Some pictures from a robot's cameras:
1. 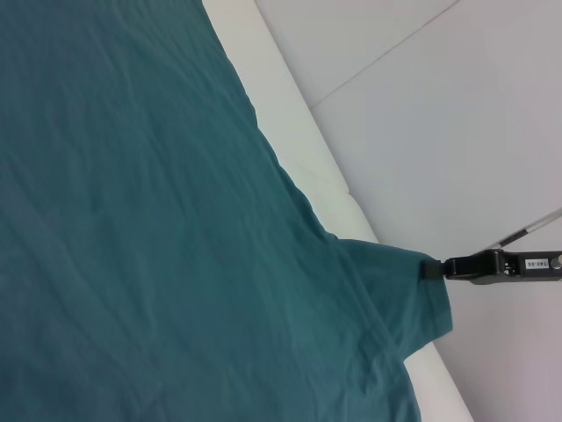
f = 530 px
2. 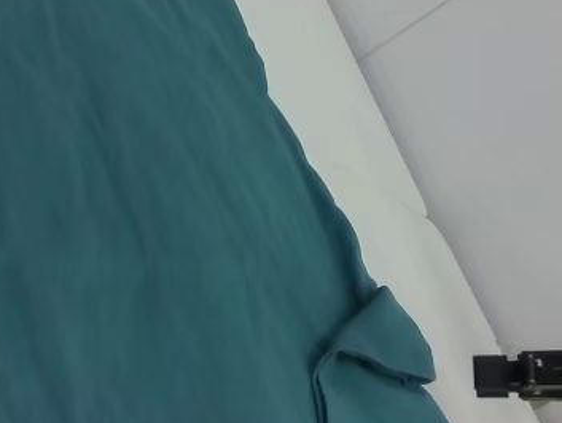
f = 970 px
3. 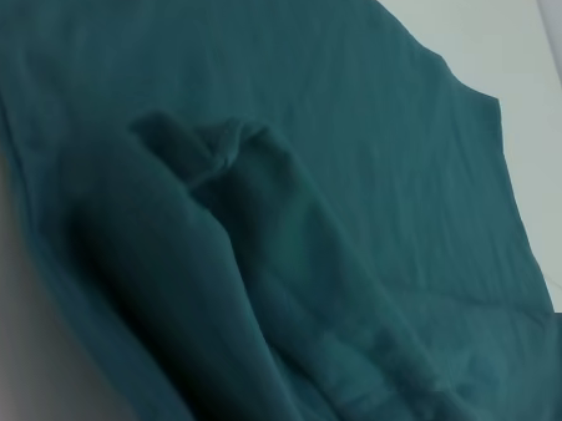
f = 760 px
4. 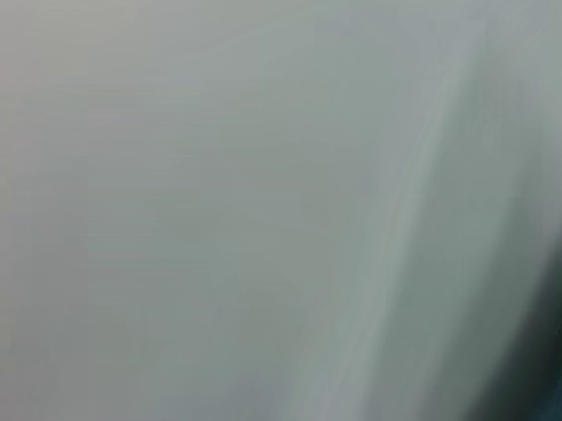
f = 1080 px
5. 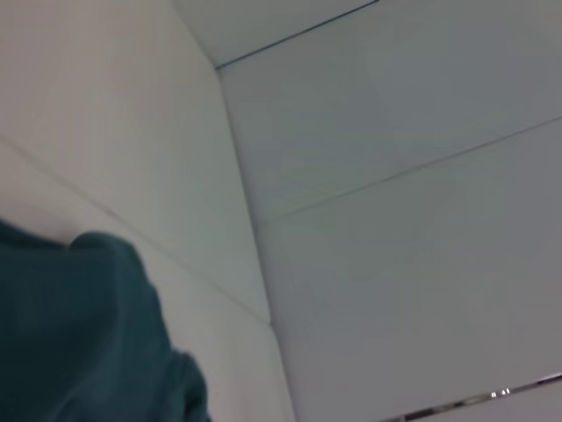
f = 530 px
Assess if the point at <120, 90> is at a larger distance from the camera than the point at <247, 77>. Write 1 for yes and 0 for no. 0
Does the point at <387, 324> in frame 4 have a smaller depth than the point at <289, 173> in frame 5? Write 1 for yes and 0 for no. 1
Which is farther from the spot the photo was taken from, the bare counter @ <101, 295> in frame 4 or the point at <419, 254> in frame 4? the point at <419, 254> in frame 4
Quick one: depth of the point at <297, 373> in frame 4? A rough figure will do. around 22 cm
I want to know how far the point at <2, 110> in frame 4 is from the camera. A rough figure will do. around 17 cm
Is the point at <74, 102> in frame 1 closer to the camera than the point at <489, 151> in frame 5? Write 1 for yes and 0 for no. 1
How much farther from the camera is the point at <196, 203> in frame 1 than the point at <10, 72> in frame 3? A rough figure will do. 16 cm
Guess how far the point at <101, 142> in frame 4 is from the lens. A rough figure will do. around 18 cm
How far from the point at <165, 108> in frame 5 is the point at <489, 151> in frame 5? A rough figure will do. around 51 cm
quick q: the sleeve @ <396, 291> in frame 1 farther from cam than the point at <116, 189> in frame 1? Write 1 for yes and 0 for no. 1
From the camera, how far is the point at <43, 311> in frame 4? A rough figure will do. around 17 cm
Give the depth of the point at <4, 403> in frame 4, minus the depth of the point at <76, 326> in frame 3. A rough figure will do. -8 cm
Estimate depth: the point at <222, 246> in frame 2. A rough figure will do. around 47 cm
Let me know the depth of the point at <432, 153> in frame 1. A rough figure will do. around 86 cm
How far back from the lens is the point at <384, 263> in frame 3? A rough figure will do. around 43 cm
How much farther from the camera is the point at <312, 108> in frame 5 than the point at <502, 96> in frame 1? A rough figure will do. 19 cm
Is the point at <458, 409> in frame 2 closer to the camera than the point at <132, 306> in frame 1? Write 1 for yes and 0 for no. 0
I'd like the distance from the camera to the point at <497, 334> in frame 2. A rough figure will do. around 88 cm
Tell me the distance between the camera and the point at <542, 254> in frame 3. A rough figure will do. around 68 cm
